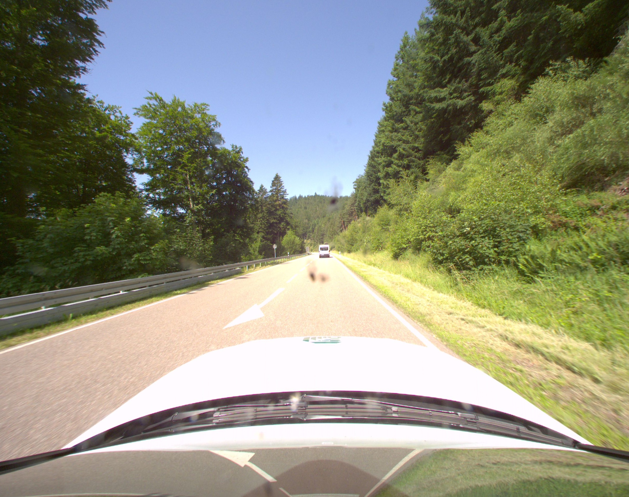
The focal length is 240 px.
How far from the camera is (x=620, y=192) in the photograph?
267 inches

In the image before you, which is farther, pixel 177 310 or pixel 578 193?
pixel 578 193

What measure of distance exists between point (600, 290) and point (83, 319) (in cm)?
1134

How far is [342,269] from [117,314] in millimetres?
14005

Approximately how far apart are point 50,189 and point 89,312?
11.2m

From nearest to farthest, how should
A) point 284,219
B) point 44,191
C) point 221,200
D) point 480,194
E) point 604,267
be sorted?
1. point 604,267
2. point 480,194
3. point 44,191
4. point 221,200
5. point 284,219

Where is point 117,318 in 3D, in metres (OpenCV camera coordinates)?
(-4.89, 1.71, 5.70)

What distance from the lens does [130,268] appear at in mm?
9258

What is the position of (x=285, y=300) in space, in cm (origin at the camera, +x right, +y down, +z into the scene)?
(-103, 162, 722)

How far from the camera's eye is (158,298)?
819 cm

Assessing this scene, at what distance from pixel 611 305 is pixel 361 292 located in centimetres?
563

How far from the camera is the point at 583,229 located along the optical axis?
6.66 meters

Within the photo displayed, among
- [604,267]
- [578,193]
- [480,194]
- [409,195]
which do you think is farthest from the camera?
[409,195]

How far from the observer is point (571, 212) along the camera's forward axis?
730 centimetres

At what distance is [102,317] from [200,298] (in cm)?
247

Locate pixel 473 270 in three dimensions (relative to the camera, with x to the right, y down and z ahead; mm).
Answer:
(5284, 797, 8030)

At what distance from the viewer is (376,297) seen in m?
7.43

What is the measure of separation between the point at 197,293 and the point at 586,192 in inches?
549

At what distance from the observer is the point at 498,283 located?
6.82 meters

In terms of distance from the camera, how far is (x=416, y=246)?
14.9 meters

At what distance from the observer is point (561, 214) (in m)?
7.45

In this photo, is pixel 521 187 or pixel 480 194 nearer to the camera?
pixel 521 187

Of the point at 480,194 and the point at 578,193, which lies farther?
the point at 480,194
